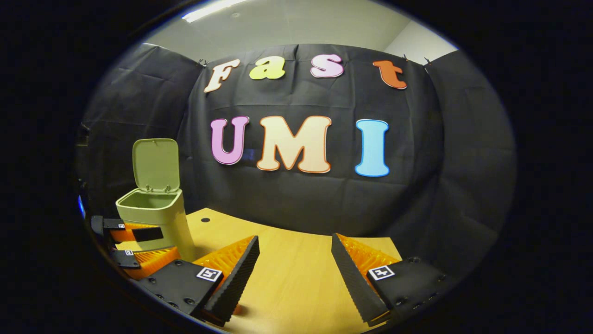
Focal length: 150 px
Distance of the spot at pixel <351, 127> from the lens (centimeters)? about 60cm
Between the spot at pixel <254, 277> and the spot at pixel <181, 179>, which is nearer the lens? the spot at pixel <254, 277>
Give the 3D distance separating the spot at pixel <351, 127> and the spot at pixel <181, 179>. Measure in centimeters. about 118cm
